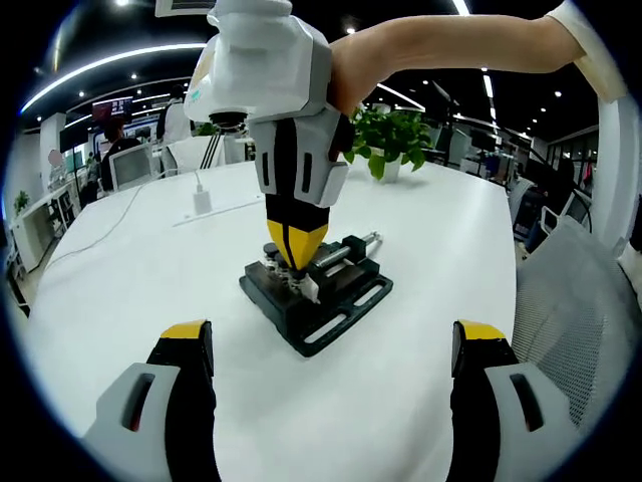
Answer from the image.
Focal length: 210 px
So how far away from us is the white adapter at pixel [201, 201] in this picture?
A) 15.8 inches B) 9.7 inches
A) 15.8 inches

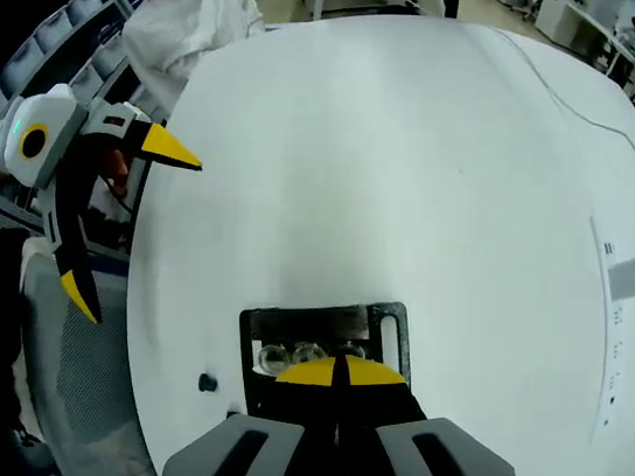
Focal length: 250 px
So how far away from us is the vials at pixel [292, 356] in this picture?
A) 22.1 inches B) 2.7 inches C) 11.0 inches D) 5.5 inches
D) 5.5 inches

